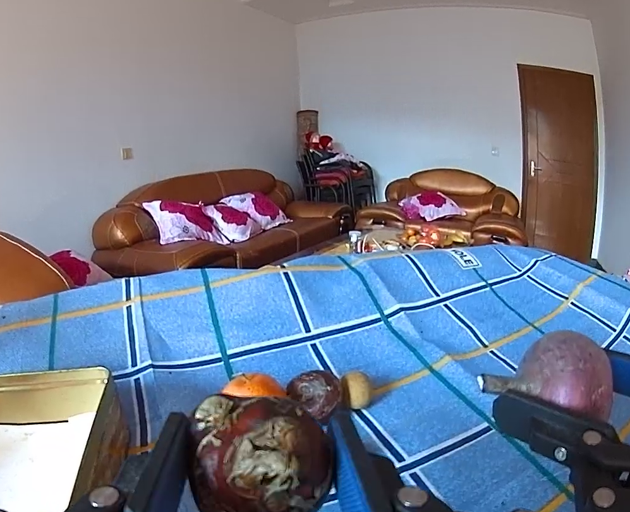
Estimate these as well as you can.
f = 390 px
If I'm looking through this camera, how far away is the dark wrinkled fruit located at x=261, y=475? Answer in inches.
About 3.3 inches.
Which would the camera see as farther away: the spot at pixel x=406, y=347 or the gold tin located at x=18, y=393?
The more distant is the spot at pixel x=406, y=347.
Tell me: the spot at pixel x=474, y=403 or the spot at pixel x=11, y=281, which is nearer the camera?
The spot at pixel x=474, y=403.
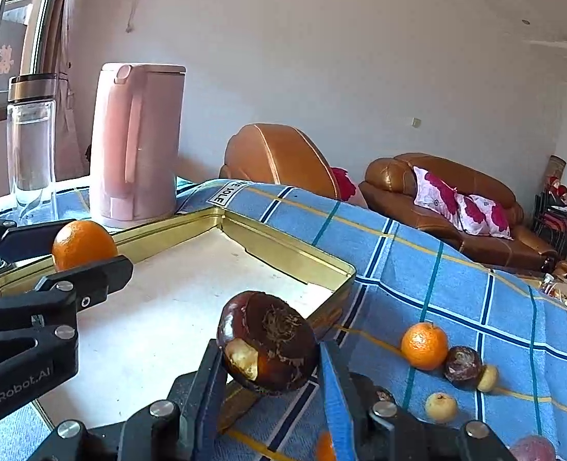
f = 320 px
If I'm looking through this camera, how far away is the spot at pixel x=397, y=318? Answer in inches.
About 12.4 inches.
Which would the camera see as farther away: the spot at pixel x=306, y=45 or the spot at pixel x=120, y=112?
The more distant is the spot at pixel x=306, y=45.
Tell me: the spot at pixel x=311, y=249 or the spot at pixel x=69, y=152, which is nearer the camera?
The spot at pixel x=311, y=249.
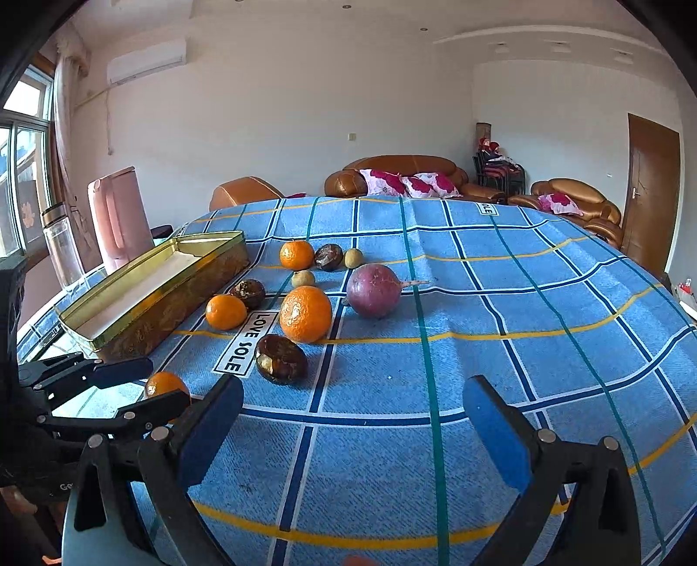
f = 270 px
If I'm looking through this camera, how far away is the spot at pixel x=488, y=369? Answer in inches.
About 7.2 inches.
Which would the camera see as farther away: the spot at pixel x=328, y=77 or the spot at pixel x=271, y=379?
The more distant is the spot at pixel x=328, y=77.
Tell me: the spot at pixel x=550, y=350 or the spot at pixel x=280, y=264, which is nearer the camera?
The spot at pixel x=550, y=350.
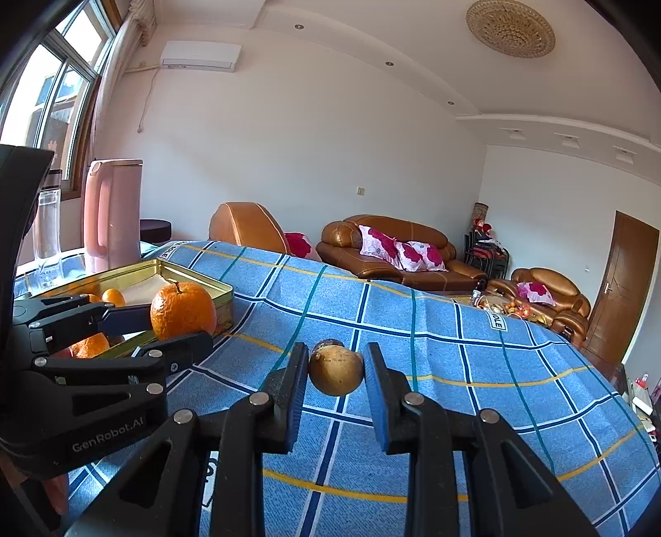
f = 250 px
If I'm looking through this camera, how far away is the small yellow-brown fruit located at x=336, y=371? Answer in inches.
About 4.4 inches.
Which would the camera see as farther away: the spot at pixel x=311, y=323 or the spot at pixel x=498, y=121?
The more distant is the spot at pixel x=498, y=121.
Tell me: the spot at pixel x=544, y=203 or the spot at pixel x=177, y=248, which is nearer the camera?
The spot at pixel x=177, y=248.
